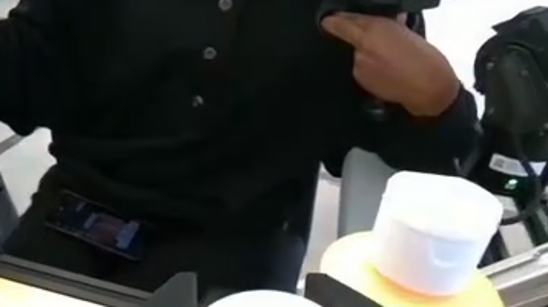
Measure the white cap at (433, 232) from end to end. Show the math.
Actual size ~ 3.2 cm
Opposite edges: (414, 291), (452, 177)
Size in the image = sqrt((452 - 414)**2 + (291 - 177)**2) = 120 px
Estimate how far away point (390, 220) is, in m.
0.128
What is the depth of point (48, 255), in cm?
62.0
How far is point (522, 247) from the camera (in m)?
0.362
